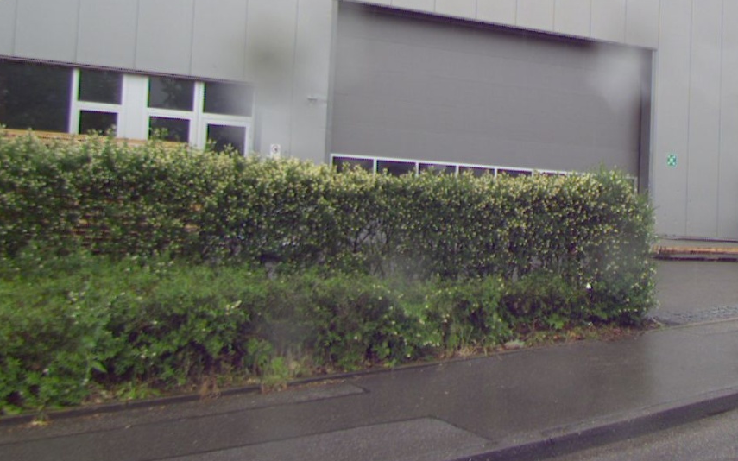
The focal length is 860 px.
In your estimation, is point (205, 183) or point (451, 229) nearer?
point (205, 183)

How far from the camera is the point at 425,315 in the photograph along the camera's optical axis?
24.1ft

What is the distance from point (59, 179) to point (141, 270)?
104 centimetres

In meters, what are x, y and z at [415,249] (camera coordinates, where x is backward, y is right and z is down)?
(-8.21, 0.46, 0.17)

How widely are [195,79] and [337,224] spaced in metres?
9.56

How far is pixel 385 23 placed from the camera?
1848 cm

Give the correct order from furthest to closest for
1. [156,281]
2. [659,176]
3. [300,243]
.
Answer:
[659,176], [300,243], [156,281]

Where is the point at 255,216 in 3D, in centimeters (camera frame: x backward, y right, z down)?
(-777, -97, -13)

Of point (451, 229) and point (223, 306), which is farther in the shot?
point (451, 229)

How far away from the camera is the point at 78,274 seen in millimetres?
7065

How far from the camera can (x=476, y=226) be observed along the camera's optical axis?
27.2 ft

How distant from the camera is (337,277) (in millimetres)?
7864

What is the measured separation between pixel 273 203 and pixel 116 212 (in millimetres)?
1290

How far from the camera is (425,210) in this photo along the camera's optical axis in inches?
323

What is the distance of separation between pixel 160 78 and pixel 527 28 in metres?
8.19

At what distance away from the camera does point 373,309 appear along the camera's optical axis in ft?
23.2

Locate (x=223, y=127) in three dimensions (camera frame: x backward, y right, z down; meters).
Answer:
(-19.50, -3.16, -2.21)

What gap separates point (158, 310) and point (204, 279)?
19.7 inches

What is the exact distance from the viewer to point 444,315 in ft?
24.4

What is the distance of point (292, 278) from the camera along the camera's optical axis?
713 cm

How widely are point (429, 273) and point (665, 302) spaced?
3.78 m

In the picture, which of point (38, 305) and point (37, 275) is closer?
point (38, 305)

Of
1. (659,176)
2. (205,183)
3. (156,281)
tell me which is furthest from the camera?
(659,176)
